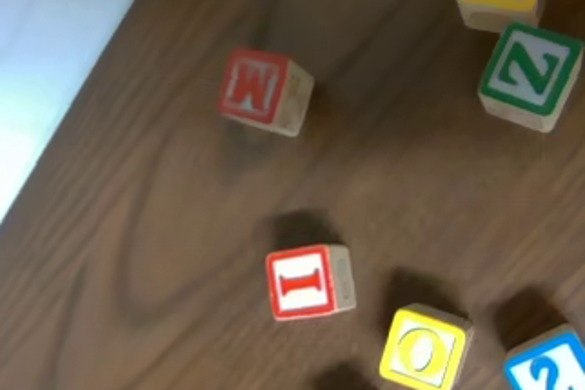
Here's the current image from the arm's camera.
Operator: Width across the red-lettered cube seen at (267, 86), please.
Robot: A gripper closing on the red-lettered cube seen at (267, 86) needs an opening of about 4.0 centimetres.
